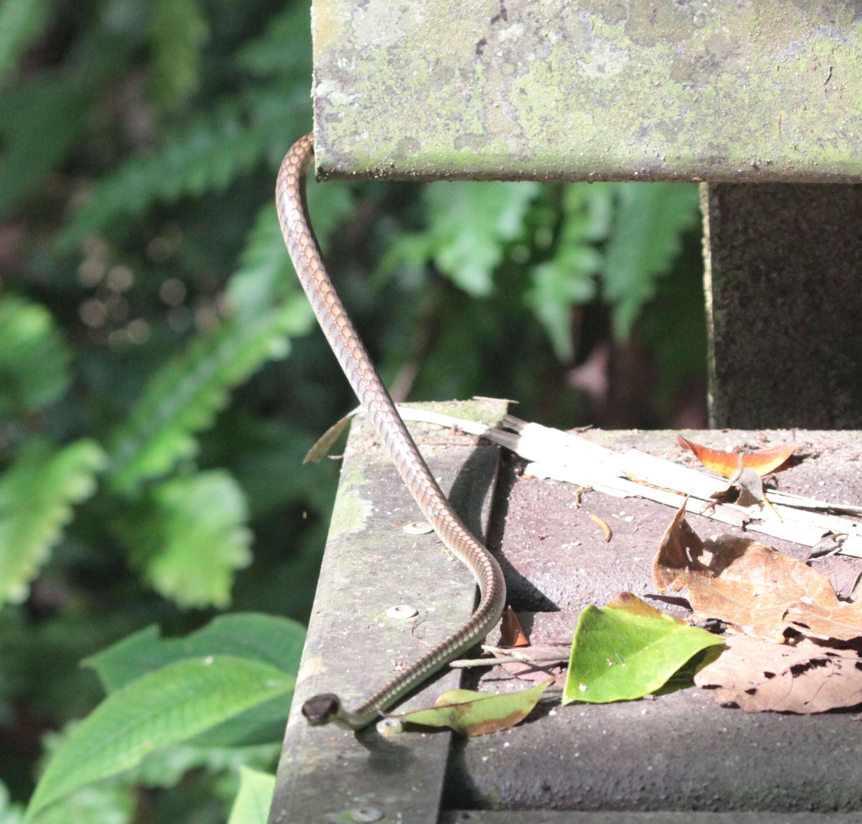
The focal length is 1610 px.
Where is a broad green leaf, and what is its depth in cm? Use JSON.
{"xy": [157, 718], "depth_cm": 84.9}
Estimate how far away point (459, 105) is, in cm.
72.9
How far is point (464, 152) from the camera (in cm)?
72.7
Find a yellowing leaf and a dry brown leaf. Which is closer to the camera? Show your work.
Yellowing leaf: at (477, 711), depth ≈ 60.9 cm
Dry brown leaf: at (732, 459), depth ≈ 77.0 cm
Depths: 60.9 < 77.0
Closer to the camera: yellowing leaf
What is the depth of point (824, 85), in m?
0.725
